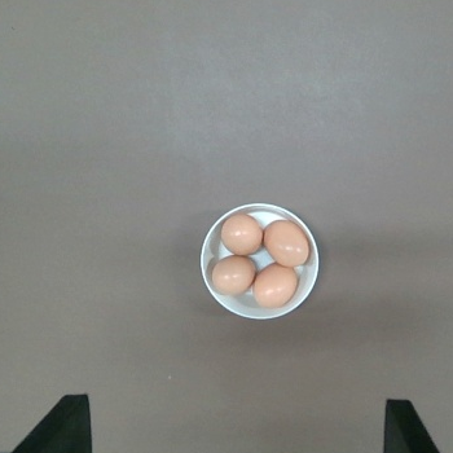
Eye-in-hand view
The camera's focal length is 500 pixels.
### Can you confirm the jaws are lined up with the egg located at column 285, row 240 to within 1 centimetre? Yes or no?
no

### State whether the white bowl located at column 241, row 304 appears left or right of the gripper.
left

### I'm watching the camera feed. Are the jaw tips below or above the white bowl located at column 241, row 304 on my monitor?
below

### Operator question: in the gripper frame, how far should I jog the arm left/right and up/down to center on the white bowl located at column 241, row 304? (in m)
0.021 to the left, then 0.063 down

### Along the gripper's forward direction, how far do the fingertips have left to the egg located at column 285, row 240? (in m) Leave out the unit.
0.343

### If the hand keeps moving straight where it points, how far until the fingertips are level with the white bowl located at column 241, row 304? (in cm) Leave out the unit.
35.2

